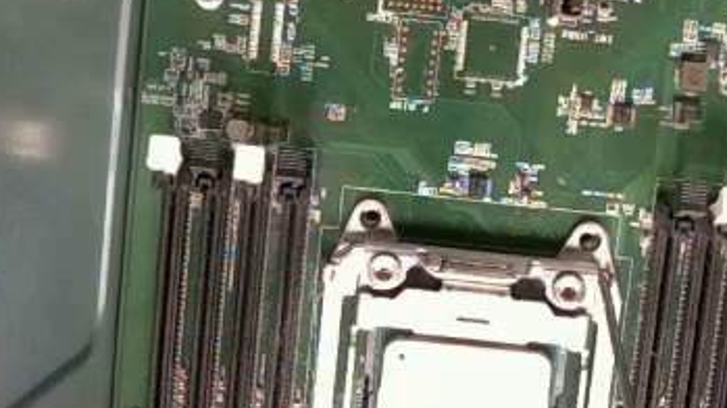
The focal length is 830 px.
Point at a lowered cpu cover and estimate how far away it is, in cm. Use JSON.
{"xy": [469, 275], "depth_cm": 20.6}
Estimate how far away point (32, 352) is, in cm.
17.0
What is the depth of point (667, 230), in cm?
20.3
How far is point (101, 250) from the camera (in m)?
0.204
